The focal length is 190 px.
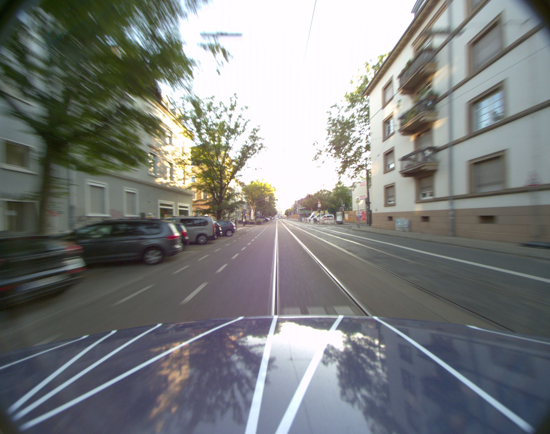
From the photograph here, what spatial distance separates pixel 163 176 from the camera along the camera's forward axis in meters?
18.1

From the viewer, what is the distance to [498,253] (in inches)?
295

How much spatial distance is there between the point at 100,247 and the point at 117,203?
859cm

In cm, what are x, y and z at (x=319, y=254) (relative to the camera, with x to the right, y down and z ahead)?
(190, 155, 851)

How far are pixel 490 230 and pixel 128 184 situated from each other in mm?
21844

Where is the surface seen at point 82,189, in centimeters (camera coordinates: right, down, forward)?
(-1063, -164, 1058)

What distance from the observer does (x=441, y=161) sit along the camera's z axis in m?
12.2

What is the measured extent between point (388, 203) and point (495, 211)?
9.33 metres

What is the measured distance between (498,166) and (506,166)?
1.92 feet

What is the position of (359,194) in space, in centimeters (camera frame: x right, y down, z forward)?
(1755, -529, 4059)

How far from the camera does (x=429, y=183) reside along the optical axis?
13493 millimetres

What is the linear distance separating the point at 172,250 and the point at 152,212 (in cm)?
1154

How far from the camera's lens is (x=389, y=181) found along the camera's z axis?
17952 mm

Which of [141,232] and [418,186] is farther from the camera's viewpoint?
[418,186]

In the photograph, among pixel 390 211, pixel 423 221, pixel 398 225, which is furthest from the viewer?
pixel 390 211

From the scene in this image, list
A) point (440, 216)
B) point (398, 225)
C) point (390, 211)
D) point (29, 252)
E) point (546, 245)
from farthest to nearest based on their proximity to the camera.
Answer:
1. point (390, 211)
2. point (398, 225)
3. point (440, 216)
4. point (546, 245)
5. point (29, 252)

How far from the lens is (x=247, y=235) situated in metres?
19.3

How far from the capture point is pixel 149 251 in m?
6.97

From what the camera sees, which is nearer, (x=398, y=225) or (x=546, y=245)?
(x=546, y=245)

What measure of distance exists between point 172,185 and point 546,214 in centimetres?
2455

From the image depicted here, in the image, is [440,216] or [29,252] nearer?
[29,252]

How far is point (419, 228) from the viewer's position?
14316mm

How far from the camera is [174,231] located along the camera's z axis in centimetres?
772
